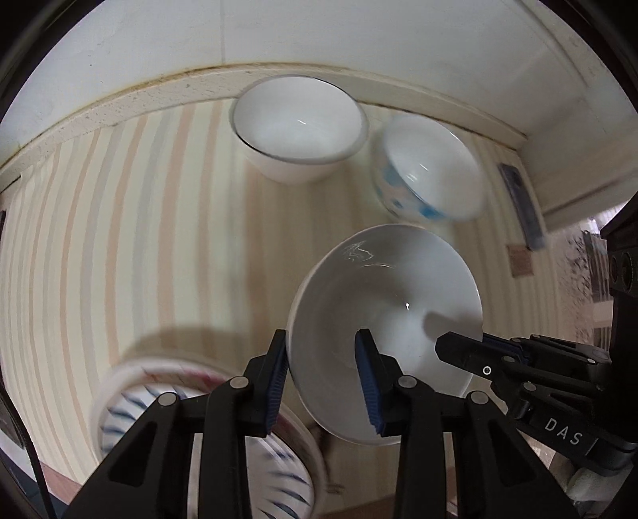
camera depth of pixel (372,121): 26.5 cm.
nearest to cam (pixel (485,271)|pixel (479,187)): Pixel (479,187).
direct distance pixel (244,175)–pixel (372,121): 17.8 cm.
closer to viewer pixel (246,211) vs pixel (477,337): Pixel (477,337).
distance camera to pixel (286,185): 22.2 cm.
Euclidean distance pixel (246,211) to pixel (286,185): 4.6 cm.
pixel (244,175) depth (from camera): 21.4 cm.
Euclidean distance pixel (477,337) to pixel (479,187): 17.1 cm.
